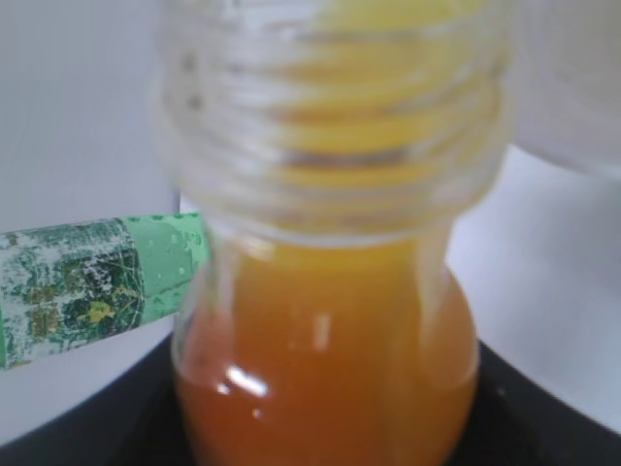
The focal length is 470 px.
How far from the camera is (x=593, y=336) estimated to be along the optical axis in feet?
0.434

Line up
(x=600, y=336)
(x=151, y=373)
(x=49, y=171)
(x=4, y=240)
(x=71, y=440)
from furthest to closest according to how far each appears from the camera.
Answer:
(x=49, y=171) → (x=4, y=240) → (x=600, y=336) → (x=151, y=373) → (x=71, y=440)

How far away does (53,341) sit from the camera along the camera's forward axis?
0.723ft

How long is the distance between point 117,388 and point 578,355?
0.395 feet

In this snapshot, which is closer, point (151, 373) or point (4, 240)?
point (151, 373)

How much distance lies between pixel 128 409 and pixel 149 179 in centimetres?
33.6

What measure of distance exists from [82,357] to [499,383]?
1.382 feet

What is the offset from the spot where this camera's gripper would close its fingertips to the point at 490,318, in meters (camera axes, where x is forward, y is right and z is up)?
(0.035, 0.055, 0.000)

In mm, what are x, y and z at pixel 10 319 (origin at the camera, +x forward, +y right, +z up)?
(204, -129, -42)

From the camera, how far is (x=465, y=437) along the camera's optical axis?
88 millimetres

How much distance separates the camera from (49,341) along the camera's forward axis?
0.719ft

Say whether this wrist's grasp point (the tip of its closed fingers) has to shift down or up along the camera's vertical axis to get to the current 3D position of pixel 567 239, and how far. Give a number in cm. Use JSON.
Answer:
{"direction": "up", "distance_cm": 2.7}

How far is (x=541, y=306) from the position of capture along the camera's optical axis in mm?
142

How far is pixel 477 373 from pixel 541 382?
0.236 ft

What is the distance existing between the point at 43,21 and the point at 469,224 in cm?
30.3

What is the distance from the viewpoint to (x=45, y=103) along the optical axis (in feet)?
1.059

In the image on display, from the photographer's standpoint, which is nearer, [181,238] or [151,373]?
[151,373]

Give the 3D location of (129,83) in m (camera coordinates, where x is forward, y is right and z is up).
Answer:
(0.355, -0.136, 0.101)

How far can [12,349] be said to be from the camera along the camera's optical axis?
20.8 centimetres

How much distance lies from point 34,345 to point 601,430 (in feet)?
0.730

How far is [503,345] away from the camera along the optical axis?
152 mm

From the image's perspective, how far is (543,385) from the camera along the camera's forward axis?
5.73 inches

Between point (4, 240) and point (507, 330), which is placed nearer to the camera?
point (507, 330)

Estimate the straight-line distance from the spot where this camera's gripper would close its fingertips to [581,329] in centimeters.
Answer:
7.4

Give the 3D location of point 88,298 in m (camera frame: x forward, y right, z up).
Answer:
(0.224, -0.105, -0.037)

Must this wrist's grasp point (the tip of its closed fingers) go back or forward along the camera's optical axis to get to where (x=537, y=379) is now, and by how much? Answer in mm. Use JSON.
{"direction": "forward", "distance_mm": 25}

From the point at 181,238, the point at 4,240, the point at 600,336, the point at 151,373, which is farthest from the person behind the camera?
the point at 181,238
